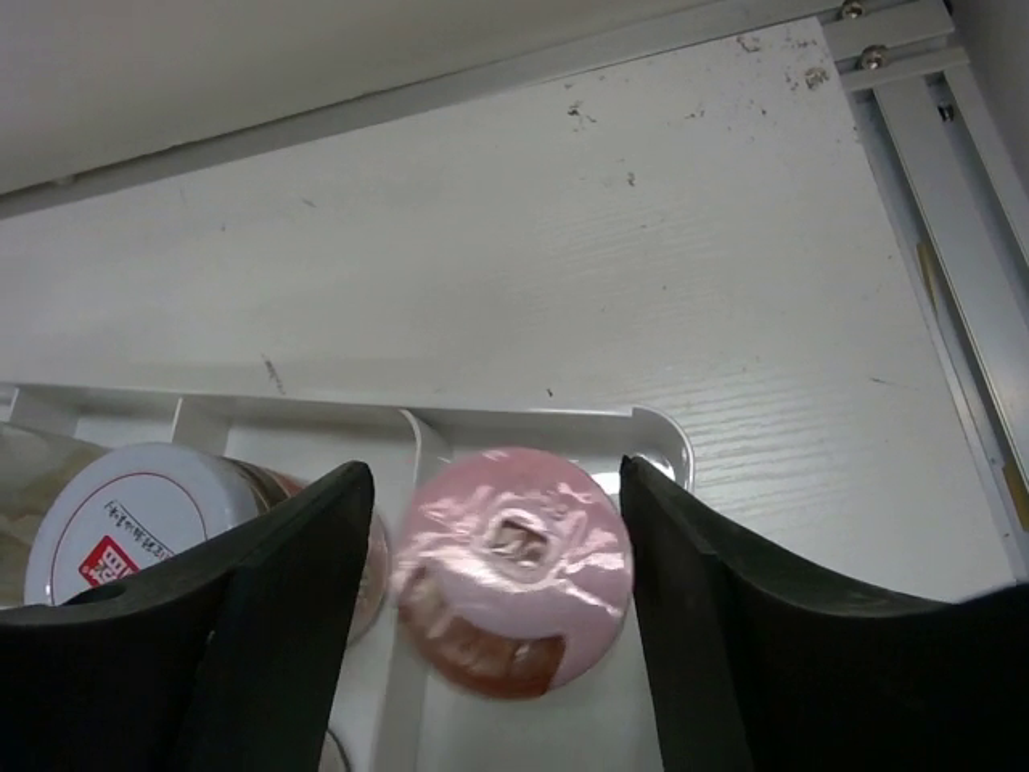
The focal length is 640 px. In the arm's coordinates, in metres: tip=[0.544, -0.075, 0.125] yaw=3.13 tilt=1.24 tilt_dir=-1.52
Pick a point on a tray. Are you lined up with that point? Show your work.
Tray: at (402, 719)
Where the gripper would land, going straight down: (495, 472)
Gap right in the image ~ -0.053 m
Gap up in the image ~ -0.064 m
Image right, in the arm's axes = (cos(yaw), sin(yaw)) = (cos(3.13), sin(3.13)) = (-1.000, 0.012)
Image up, in the arm's axes = (-sin(yaw), cos(yaw)) = (-0.012, -1.000)
Move = gap right * image right + gap up * image up = -0.053 * (-1.000, 0.012) + (-0.064) * (-0.012, -1.000) = (0.054, 0.063) m
Goal = tip + move = (0.544, -0.075) + (0.054, 0.063) = (0.598, -0.012) m
Length of the move = sqrt(0.054**2 + 0.063**2) = 0.083 m
Lined up (within 0.02 m)? 0.083 >= 0.02, so no
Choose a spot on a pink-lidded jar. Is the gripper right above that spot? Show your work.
Pink-lidded jar: at (512, 570)
Where the gripper would land, going straight down: (495, 472)
Gap right in the image ~ 0.009 m
Gap up in the image ~ -0.024 m
Image right, in the arm's axes = (cos(yaw), sin(yaw)) = (cos(3.13), sin(3.13)) = (-1.000, 0.012)
Image up, in the arm's axes = (-sin(yaw), cos(yaw)) = (-0.012, -1.000)
Move = gap right * image right + gap up * image up = 0.009 * (-1.000, 0.012) + (-0.024) * (-0.012, -1.000) = (-0.009, 0.024) m
Goal = tip + move = (0.544, -0.075) + (-0.009, 0.024) = (0.535, -0.051) m
Length of the move = sqrt((-0.009)**2 + 0.024**2) = 0.026 m
Lined up (within 0.02 m)? 0.026 >= 0.02, so no
